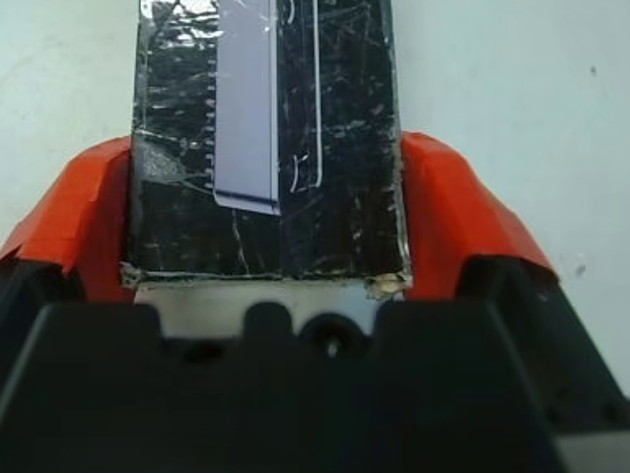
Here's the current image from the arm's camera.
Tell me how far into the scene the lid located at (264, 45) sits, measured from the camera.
0.113 m
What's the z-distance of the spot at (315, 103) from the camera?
0.113 m
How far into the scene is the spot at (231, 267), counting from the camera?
0.104 m
